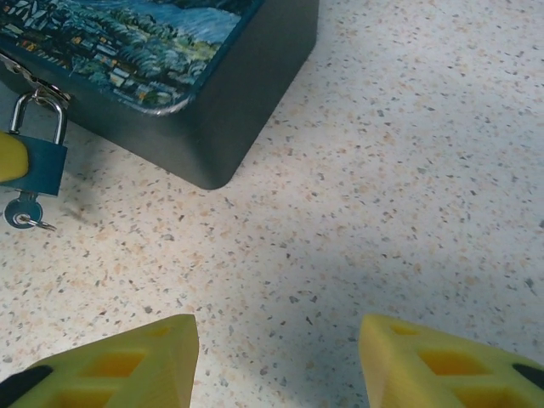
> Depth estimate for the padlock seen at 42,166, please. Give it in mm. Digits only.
148
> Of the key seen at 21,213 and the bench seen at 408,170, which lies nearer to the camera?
key
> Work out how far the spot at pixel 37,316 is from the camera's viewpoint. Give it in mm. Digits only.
164
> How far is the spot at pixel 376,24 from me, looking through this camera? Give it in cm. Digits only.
20.9
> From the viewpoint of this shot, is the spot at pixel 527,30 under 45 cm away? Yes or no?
yes
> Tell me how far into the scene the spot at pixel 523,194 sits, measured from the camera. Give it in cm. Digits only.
16.8
